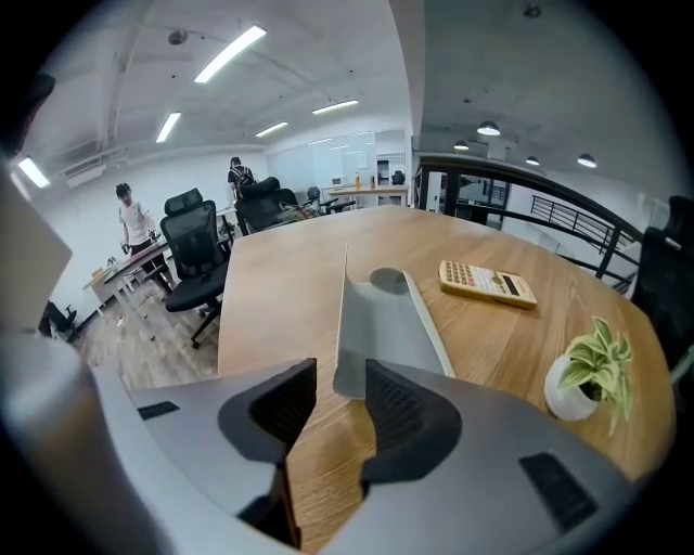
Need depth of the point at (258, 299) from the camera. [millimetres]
Approximately 239 millimetres.
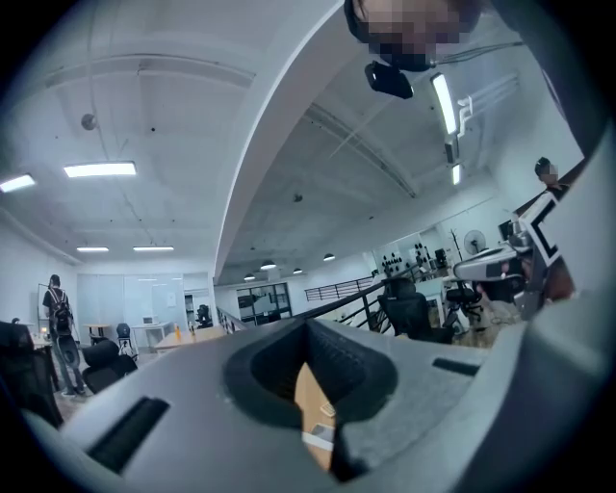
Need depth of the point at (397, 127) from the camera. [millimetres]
Approximately 2013 millimetres.
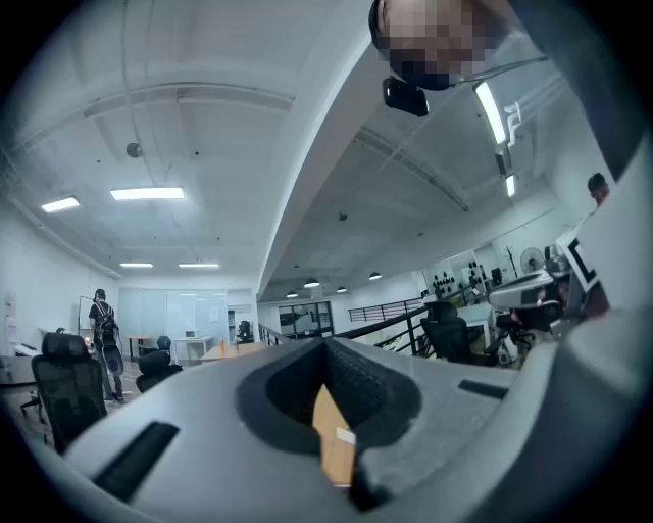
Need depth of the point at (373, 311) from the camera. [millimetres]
Approximately 6756 millimetres.
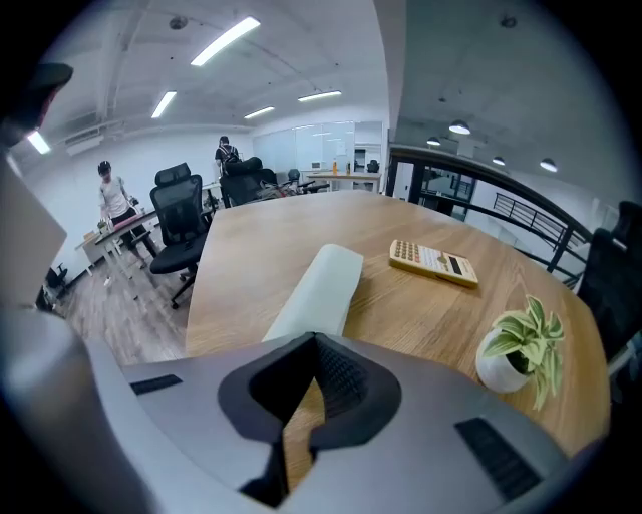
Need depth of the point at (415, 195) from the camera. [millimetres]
Approximately 756 millimetres.
